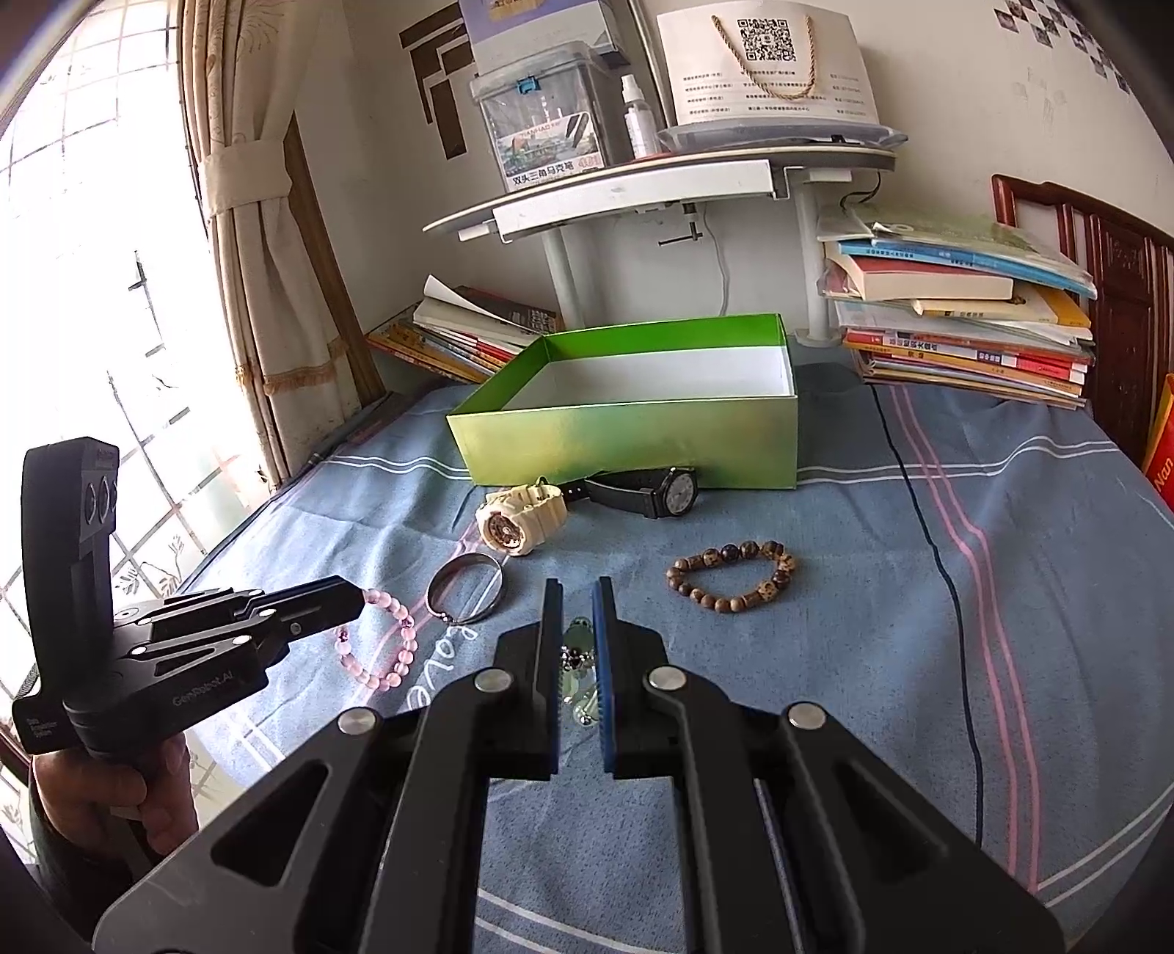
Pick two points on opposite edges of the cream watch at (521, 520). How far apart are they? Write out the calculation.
Real size ≈ 6.2 cm
Edges: (480, 533), (565, 507)
Size in the image = √((565 − 480)² + (533 − 507)²) = 89 px
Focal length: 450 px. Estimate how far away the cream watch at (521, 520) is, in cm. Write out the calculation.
Depth = focal length × real size ÷ size in the image = 450 × 6.2 ÷ 89 = 31.3 cm
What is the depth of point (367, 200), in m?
0.594
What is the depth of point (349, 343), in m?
0.593
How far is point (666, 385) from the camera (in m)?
0.460
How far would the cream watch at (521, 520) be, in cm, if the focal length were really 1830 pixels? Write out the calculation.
Depth = focal length × real size ÷ size in the image = 1830 × 6.2 ÷ 89 = 127.5 cm
